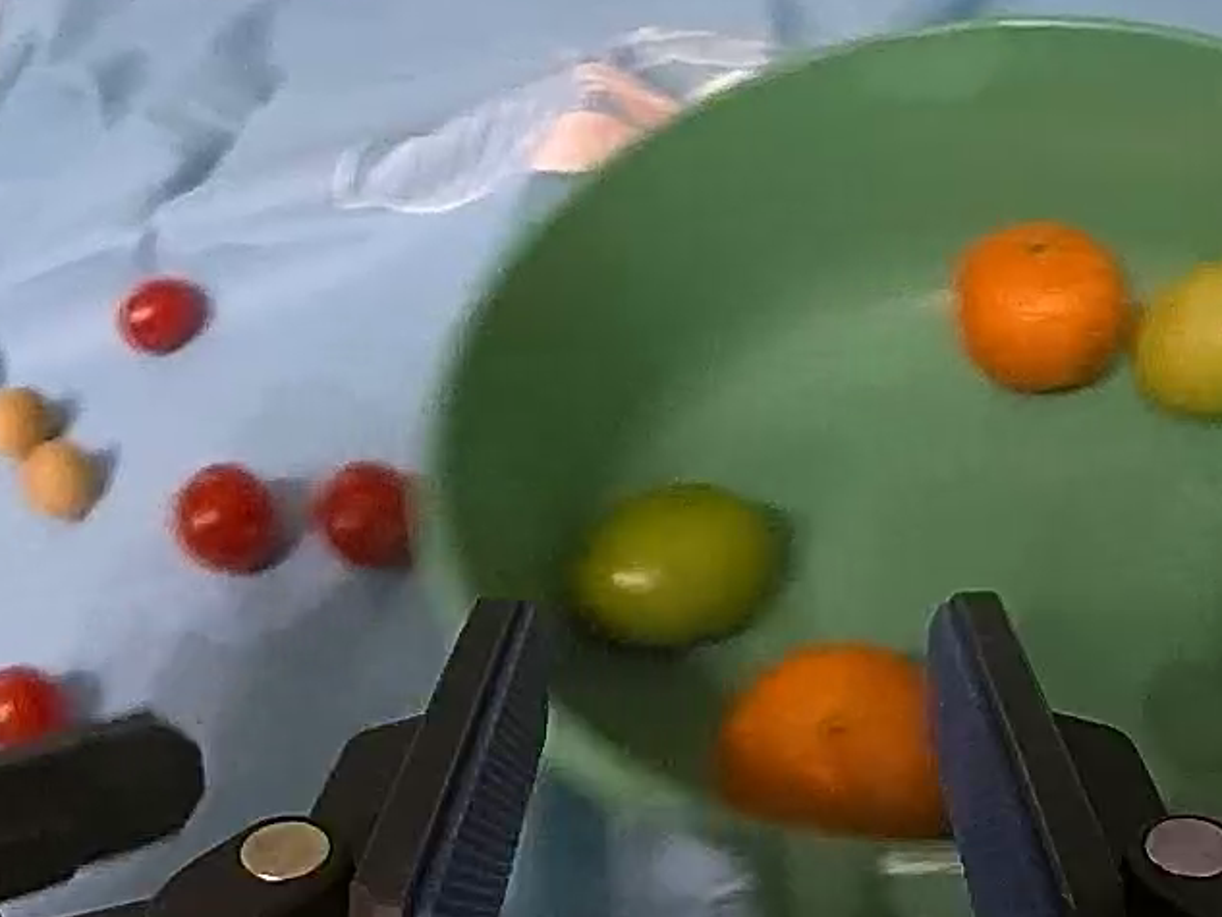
| the green fruit at (682, 566) aperture needed | 39 mm |
| camera depth of the green fruit at (682, 566) | 244 mm |
